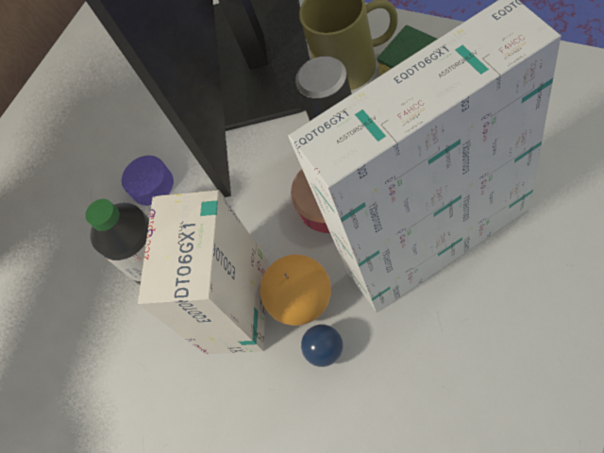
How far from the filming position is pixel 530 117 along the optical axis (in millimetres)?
524

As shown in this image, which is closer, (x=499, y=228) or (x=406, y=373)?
(x=406, y=373)

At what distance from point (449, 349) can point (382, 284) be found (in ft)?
0.32

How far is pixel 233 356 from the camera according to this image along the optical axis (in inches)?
27.08

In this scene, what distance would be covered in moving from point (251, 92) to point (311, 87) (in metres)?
0.20

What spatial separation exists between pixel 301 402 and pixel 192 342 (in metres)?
0.13

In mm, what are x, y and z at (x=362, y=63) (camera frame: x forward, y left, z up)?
(778, -74, 197)

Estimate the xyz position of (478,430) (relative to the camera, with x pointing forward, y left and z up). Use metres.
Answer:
(0.599, -0.166, -0.191)

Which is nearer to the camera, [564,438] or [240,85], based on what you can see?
[564,438]

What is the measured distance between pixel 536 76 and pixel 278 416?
40.0 centimetres

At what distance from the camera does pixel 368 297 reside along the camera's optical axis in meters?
0.65

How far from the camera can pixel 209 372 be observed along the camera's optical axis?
686 mm

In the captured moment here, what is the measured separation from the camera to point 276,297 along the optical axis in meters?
0.64

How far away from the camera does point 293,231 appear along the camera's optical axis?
73.8 cm

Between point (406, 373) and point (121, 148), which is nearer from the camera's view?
point (406, 373)

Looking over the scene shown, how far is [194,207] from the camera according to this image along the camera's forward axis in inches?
23.00

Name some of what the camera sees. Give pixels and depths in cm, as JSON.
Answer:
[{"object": "ball", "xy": [322, 345], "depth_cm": 62.7}, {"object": "cylinder", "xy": [146, 179], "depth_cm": 78.4}, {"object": "mug", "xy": [348, 40], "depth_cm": 73.3}, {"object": "box", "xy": [204, 273], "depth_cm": 55.2}]

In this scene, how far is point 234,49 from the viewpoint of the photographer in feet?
2.85
